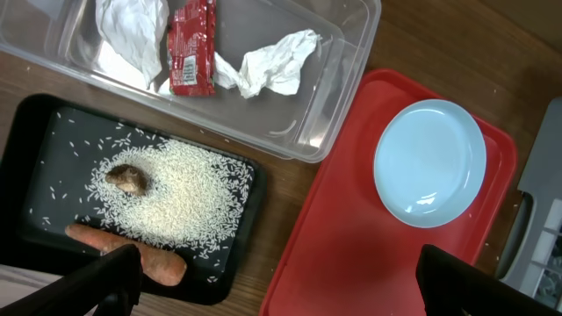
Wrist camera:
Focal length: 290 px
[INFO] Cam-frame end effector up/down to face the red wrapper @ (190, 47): up
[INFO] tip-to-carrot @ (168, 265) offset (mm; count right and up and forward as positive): -133, -187, 173
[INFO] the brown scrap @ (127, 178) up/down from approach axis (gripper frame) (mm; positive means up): -88
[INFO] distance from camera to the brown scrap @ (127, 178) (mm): 319
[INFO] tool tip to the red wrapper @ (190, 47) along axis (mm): 278
